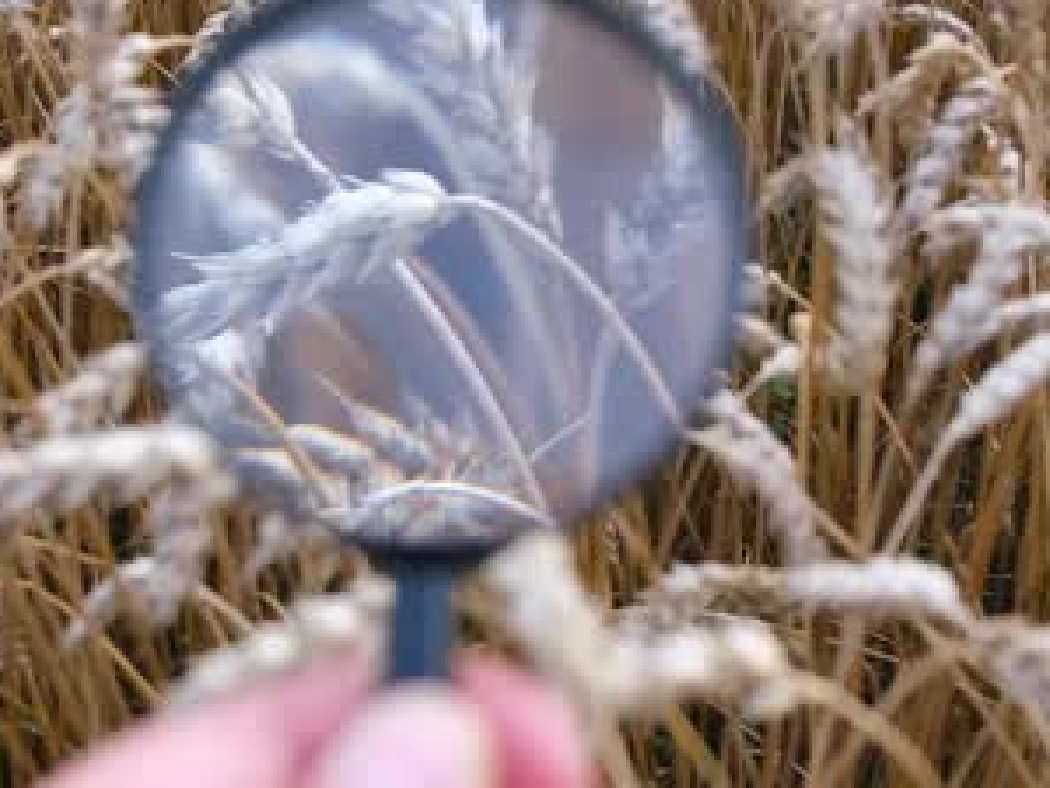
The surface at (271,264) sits 453 mm from the camera.
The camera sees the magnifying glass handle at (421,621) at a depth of 341 mm.
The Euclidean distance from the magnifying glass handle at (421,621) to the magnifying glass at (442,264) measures 126 mm.
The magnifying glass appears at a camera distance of 458 mm.
